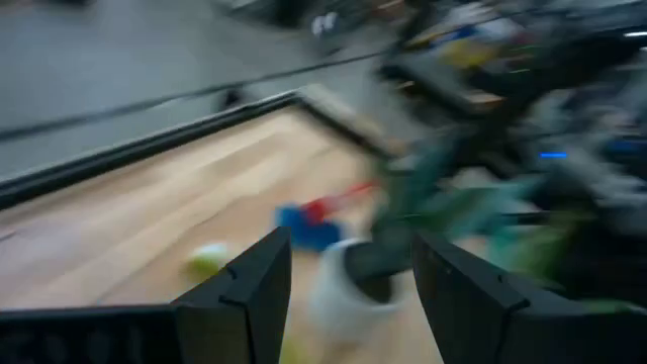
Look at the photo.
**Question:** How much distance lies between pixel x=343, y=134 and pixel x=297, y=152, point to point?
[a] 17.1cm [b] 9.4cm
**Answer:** a

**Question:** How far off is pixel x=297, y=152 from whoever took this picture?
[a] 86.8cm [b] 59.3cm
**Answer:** b

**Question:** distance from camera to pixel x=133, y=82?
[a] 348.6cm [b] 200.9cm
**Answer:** b

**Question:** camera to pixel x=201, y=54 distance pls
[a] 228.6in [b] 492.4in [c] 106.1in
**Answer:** c

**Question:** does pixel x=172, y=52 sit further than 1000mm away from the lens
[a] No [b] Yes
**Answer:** b

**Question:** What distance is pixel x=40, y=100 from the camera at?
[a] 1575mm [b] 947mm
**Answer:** a

